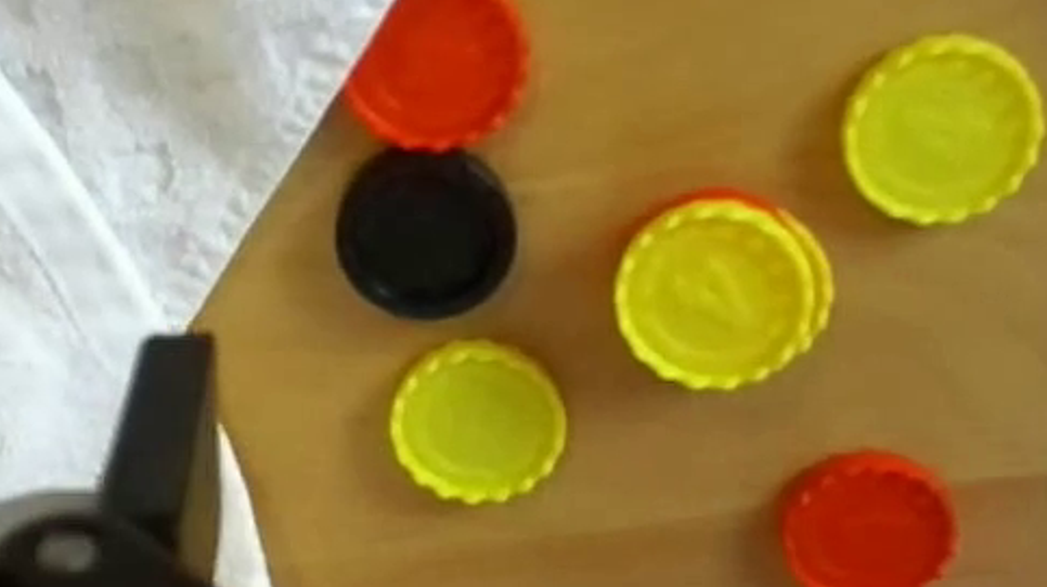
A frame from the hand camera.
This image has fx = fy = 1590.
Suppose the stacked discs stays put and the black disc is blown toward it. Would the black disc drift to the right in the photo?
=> yes
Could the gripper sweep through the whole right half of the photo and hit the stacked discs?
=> yes
